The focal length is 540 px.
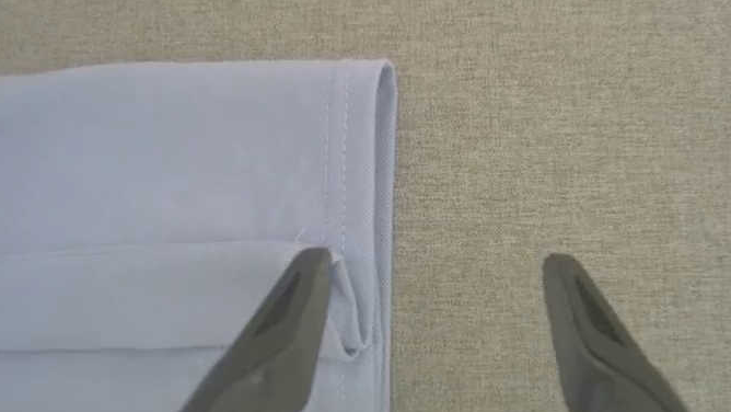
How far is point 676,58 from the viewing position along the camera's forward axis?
6.88 inches

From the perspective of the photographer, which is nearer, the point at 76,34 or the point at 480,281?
the point at 480,281

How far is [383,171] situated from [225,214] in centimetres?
5.3

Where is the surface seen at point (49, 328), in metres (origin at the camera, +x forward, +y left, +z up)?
(0.187, 0.104, -0.040)

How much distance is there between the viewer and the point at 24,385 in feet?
0.639

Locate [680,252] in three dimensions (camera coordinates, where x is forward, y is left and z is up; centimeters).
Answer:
(16.4, -10.1, -1.5)

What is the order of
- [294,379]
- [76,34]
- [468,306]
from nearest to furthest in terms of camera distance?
[294,379] → [468,306] → [76,34]

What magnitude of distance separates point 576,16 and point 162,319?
0.564 ft

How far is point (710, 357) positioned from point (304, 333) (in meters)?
0.140

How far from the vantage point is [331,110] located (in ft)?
0.568

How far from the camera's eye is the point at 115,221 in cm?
18.9

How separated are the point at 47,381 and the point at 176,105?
10.5 centimetres

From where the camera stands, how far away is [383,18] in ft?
0.636

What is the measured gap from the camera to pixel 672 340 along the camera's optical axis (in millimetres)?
161

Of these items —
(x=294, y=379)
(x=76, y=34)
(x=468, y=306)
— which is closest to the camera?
(x=294, y=379)

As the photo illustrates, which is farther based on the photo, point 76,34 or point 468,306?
point 76,34

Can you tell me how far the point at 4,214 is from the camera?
0.198 m

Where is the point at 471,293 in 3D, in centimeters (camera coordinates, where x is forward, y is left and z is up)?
(17.3, -3.5, -2.8)

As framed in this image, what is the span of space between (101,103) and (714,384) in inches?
8.68

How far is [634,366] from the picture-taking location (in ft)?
0.246

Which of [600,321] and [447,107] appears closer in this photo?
[600,321]

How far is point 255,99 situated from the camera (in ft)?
0.592

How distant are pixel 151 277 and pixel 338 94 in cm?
8.4
